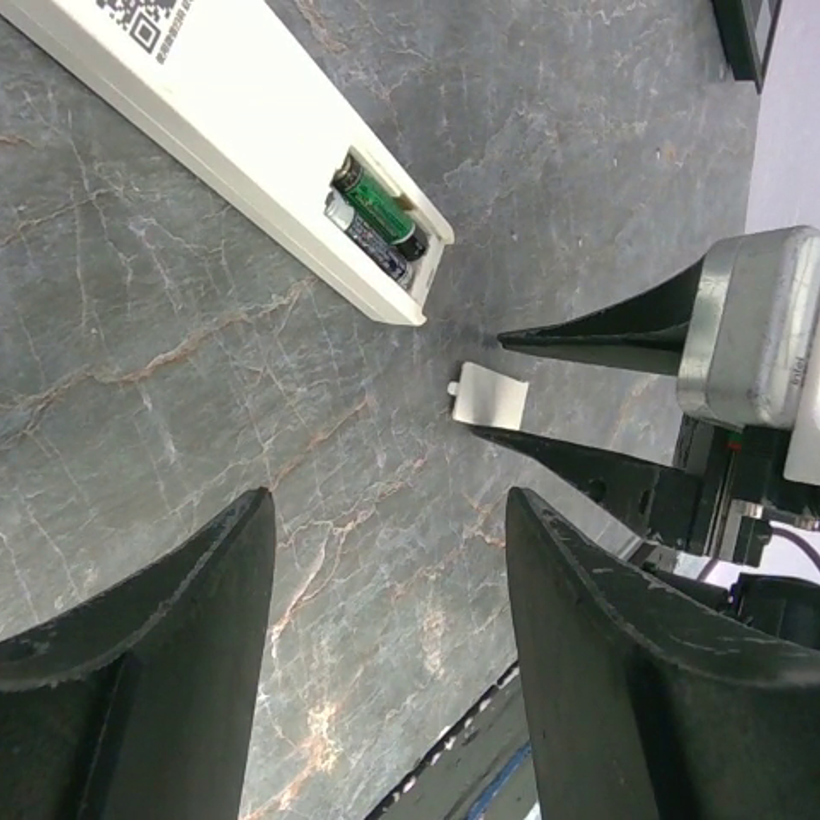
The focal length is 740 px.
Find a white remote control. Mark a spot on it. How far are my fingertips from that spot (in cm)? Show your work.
Where the fingertips would meet: at (388, 504), depth ≈ 14.9 cm
White remote control: at (228, 139), depth ≈ 15.8 cm
Ahead = object depth - fingertip depth = 15.8 - 14.9 = 0.9 cm
Right of the fingertips ≈ -3.5 cm
Down from the fingertips ≈ -7.7 cm
Distance = √(ahead² + right² + down²) = √(0.9² + (-3.5)² + (-7.7)²) = 8.5 cm
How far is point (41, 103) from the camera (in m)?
0.146
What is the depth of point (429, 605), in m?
0.308
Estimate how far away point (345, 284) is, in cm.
21.3
